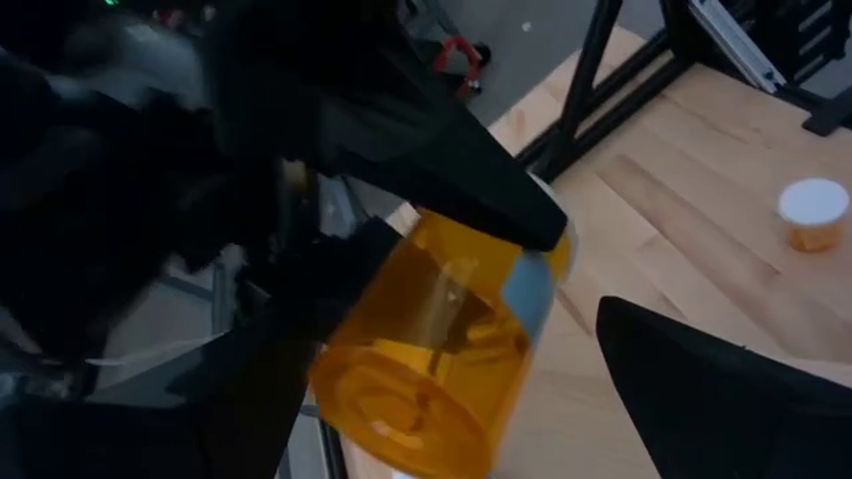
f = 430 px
- If the gripper is at the image centre, which way, right or left, must it move in the image to get away from the white cap near (815, 198)?
= left
- Suppose one were moved onto the camera's line of sight to the other, both keeping their distances. Which of the bottle near (466, 292) or the white cap near (815, 198) would be blocked?
= the white cap
- If the arm slides the white cap near (815, 198) to the right in the image, does that move it away from or toward the bottle near (466, 292)?
= away from
- Compared with the white cap near (815, 198), does the bottle near (466, 292) have more room between it and the photo's top edge?
= yes
- By the rule that equal-sized things look smaller with distance, which of two equal-sized objects at these positions would seem smallest, the bottle near (466, 292) or the white cap near (815, 198)?
= the white cap
